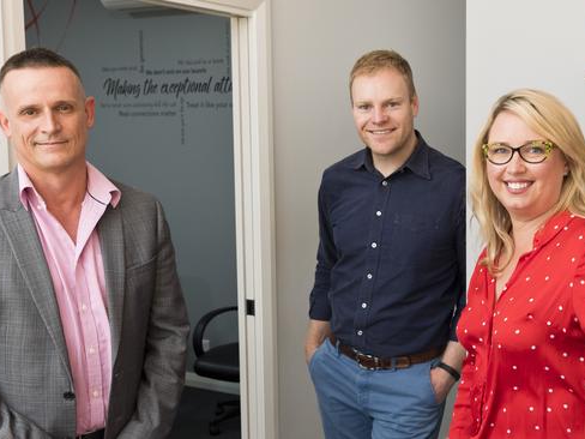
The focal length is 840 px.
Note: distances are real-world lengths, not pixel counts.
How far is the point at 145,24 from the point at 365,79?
3.46 m

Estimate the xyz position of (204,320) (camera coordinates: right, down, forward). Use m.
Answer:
(-0.54, 0.62, 5.20)

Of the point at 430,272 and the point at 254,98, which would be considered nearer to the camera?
the point at 430,272

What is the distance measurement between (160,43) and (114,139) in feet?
2.54

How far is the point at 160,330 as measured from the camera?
87.4 inches

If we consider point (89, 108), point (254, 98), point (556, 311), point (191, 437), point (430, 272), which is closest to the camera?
point (556, 311)

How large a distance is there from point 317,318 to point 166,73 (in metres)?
3.13

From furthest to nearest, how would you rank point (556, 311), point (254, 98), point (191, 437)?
point (191, 437) > point (254, 98) > point (556, 311)

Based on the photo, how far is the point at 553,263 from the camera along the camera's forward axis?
1705 millimetres

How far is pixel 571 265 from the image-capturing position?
1657 millimetres

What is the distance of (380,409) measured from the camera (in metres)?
2.66

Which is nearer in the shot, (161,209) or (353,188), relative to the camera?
(161,209)

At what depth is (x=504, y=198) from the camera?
6.03 ft

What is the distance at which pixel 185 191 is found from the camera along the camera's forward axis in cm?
581

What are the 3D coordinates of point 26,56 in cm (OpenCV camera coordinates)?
(-61, -37, 193)

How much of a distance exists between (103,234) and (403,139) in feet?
3.48

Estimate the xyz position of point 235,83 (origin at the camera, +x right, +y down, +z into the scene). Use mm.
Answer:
(-228, -545, 3376)

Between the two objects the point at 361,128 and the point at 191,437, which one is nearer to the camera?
the point at 361,128

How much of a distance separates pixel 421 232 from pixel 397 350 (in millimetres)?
382

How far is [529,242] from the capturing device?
186 cm

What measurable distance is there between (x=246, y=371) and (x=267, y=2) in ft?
4.96

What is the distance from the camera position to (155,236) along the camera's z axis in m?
2.18

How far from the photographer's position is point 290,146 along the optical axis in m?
3.58
